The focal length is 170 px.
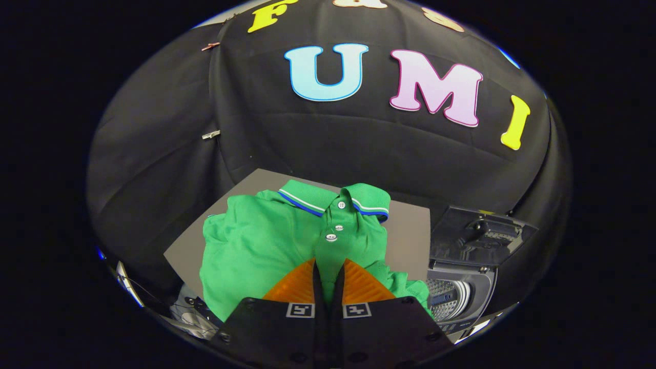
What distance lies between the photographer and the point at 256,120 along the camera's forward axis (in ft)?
2.69

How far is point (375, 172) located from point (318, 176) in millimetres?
325

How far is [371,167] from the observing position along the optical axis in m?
0.79

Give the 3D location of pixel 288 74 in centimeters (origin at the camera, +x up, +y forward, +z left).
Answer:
(63.1, 58.2, 20.4)

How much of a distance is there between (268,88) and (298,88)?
0.590 feet

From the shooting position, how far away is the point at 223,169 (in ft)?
3.59

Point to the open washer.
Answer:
[456,297]

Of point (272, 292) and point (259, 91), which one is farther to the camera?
point (259, 91)

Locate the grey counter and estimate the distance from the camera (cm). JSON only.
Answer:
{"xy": [410, 241], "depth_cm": 22.1}

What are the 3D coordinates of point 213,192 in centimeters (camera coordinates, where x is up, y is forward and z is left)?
(-1.5, 106.0, 90.5)

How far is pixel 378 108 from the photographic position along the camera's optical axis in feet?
1.93

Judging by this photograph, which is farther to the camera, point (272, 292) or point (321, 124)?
point (321, 124)

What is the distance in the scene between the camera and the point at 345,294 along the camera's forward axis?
8.2cm

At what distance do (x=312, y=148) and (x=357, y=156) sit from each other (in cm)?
23.6

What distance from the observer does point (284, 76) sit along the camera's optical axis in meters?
0.60

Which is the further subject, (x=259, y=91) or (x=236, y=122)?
(x=236, y=122)

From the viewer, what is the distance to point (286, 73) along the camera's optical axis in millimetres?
581

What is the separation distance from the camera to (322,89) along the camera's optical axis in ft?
1.98

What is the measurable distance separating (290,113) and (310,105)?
12.1 centimetres
